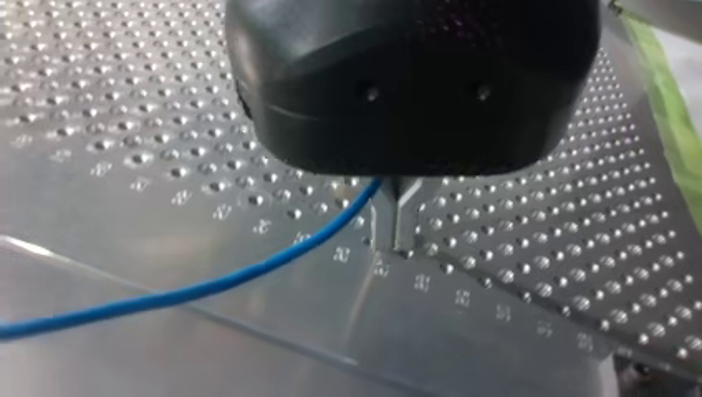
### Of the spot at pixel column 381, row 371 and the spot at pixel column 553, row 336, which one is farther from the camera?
The spot at pixel column 553, row 336

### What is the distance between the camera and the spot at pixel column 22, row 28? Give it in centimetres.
Approx. 30.5 cm

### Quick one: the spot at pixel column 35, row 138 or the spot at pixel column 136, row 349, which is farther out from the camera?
The spot at pixel column 35, row 138

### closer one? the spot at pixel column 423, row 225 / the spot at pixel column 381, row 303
The spot at pixel column 381, row 303

